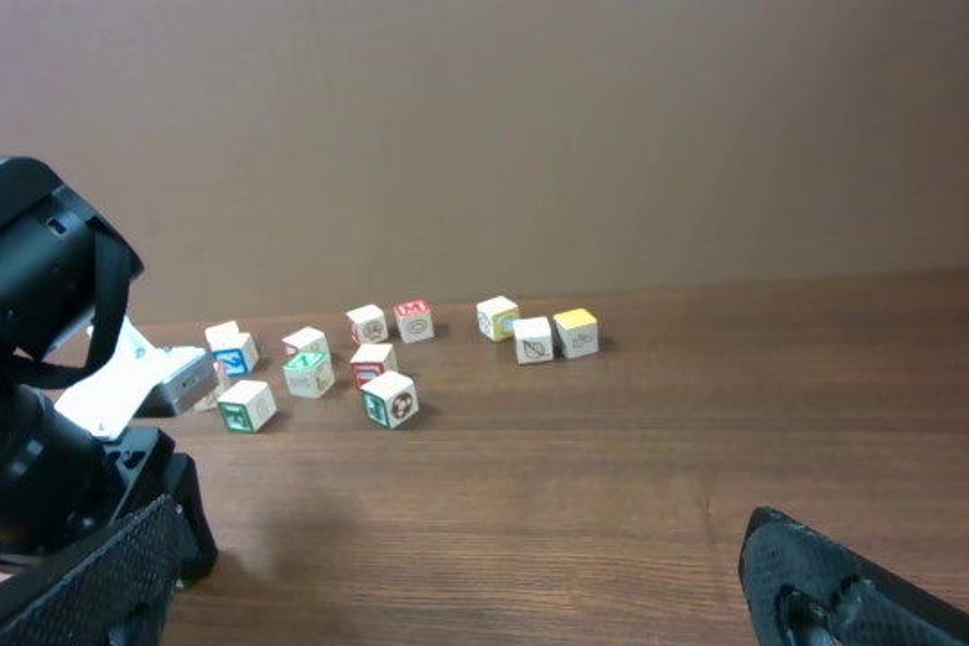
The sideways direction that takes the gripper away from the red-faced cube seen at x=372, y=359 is right.
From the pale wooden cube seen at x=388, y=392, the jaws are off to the right as seen in the photo.
